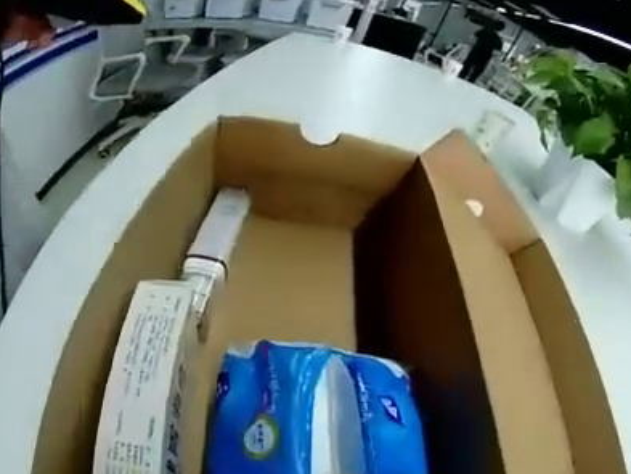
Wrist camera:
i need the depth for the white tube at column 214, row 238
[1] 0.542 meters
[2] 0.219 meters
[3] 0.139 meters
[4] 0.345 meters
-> 2
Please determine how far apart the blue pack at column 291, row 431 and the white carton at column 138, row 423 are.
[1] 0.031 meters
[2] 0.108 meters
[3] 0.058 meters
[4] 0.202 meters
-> 3
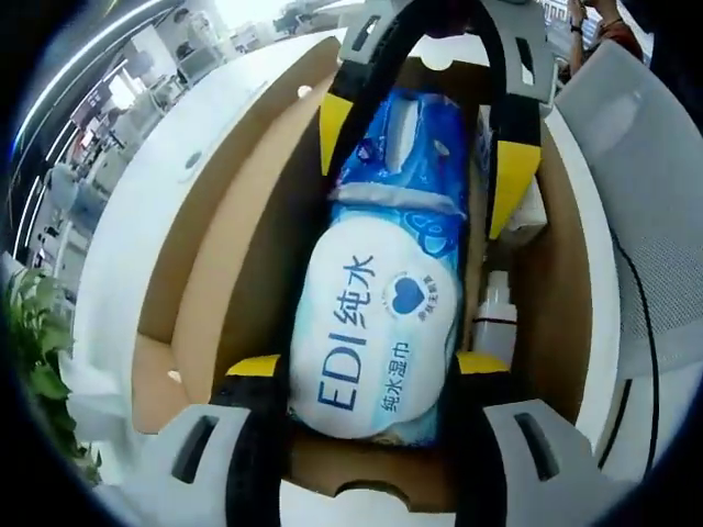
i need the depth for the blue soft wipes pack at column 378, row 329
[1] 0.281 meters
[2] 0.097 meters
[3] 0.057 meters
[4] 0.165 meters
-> 2
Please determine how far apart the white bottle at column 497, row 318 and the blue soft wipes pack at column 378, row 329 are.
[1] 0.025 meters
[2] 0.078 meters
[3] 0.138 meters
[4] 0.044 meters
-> 2
